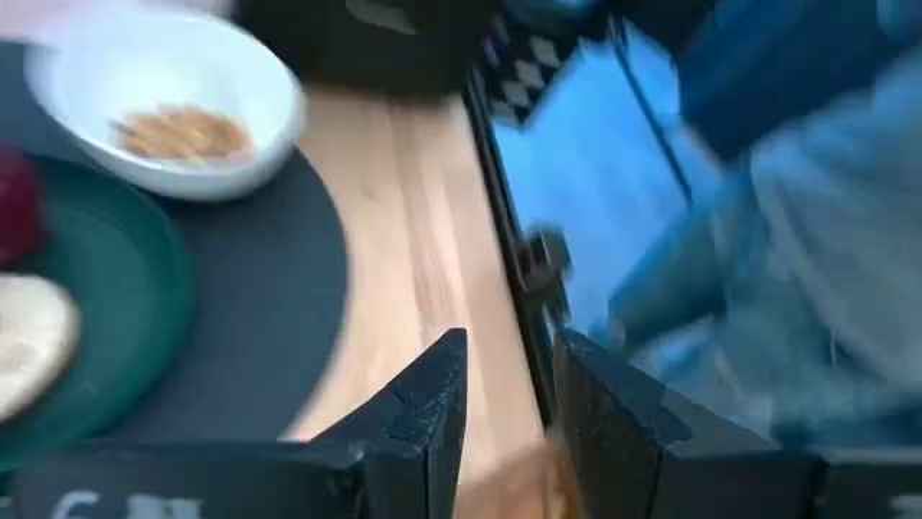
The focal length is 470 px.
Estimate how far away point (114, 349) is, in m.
0.284
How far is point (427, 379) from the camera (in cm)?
7.7
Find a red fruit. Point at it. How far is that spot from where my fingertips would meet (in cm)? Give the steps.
Where the fingertips would meet: pixel (508, 346), depth: about 11.0 cm
Red fruit: pixel (20, 189), depth: about 25.2 cm
Forward = object depth - fingertip depth = 25.2 - 11.0 = 14.2 cm
Right of the fingertips: about -25.3 cm
Down from the fingertips: about -6.0 cm
Distance = sqrt(forward^2 + right^2 + down^2) = sqrt(14.2^2 + (-25.3)^2 + (-6.0)^2) = 29.6 cm
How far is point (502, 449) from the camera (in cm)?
38.4
